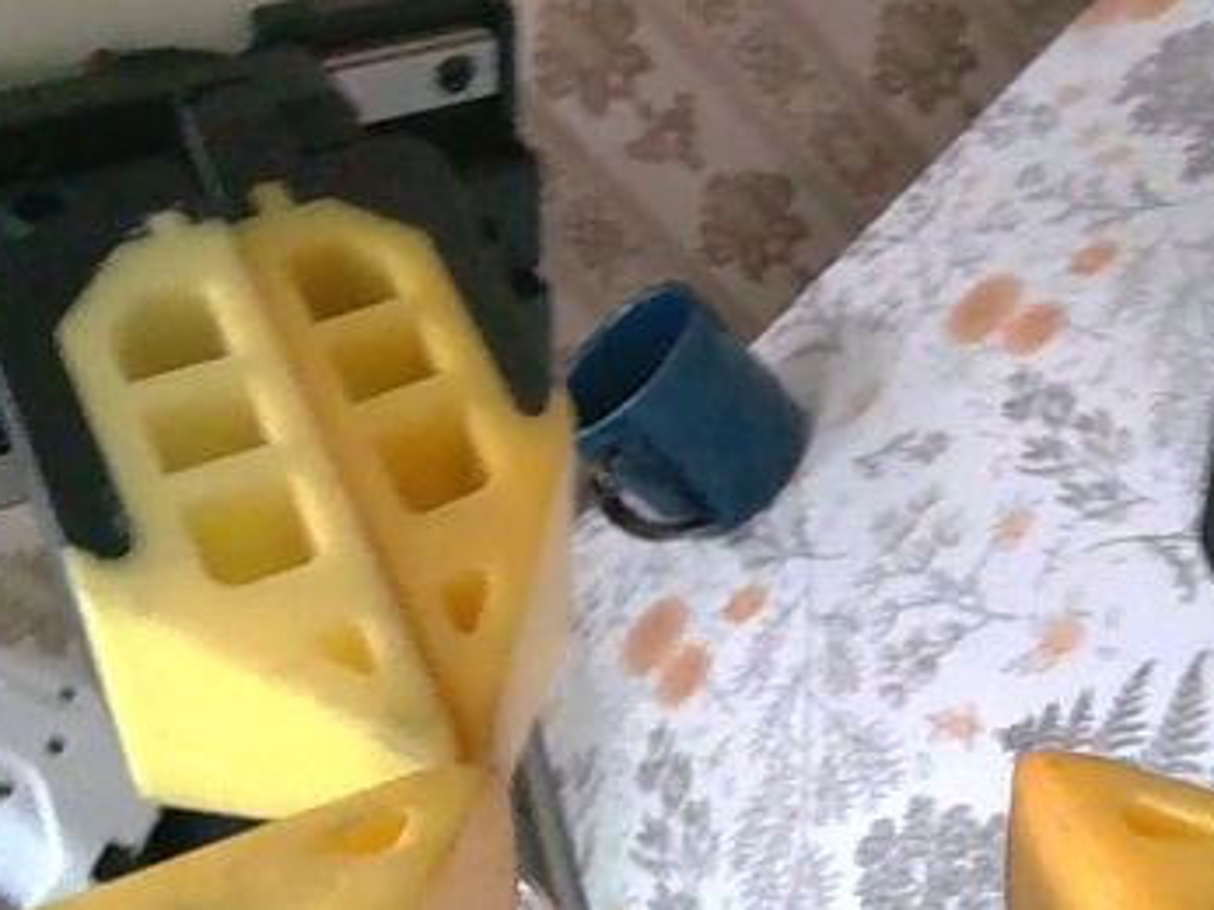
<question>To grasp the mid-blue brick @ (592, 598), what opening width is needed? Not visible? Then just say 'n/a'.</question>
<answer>n/a</answer>
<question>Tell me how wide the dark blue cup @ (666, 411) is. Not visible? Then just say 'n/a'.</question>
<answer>116 millimeters</answer>
